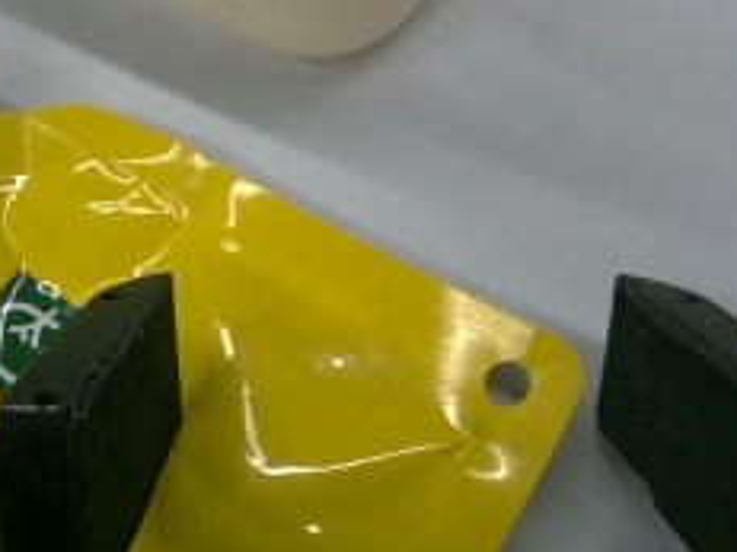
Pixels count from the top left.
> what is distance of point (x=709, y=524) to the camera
7.4 cm
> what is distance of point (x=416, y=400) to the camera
10.2 cm
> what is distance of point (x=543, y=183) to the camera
13.0 cm
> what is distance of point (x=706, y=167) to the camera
12.9 cm
